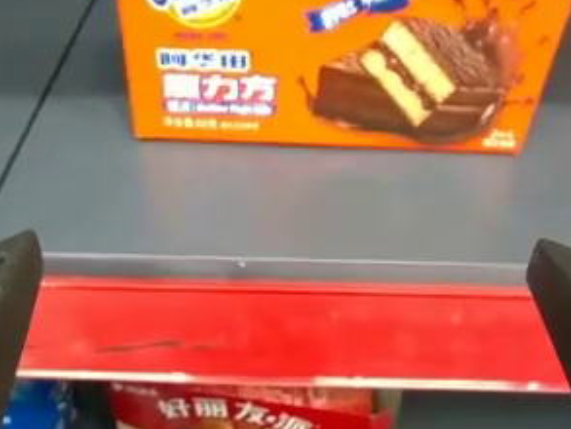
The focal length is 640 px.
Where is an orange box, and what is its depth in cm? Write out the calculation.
Position in the image: (345, 32)
Edge pixels: (121, 39), (560, 39)
Apparent span = 560 - 121 = 439 px
Physical span ≈ 17.8 cm
Depth = focal length * physical span / apparent span = 640 * 17.8 / 439 = 25.9 cm
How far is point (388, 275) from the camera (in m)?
0.240
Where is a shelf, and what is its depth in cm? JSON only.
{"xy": [267, 322], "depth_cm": 23.7}
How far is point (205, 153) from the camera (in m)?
0.295
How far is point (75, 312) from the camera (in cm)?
23.9
